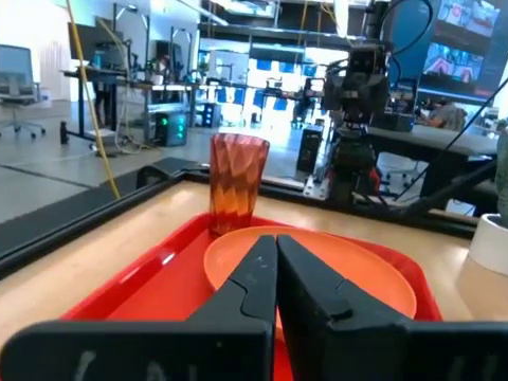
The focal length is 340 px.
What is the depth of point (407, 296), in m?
0.39
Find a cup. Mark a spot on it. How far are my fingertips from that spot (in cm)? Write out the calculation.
Where the fingertips would meet: at (274, 254), depth ≈ 11.0 cm
Cup: at (238, 149), depth ≈ 48.5 cm
Ahead = object depth - fingertip depth = 48.5 - 11.0 = 37.5 cm
Right of the fingertips ≈ -1.6 cm
Down from the fingertips ≈ -8.2 cm
Distance = √(ahead² + right² + down²) = √(37.5² + (-1.6)² + (-8.2)²) = 38.4 cm
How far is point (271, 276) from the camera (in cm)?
7.6
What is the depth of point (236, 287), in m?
0.07
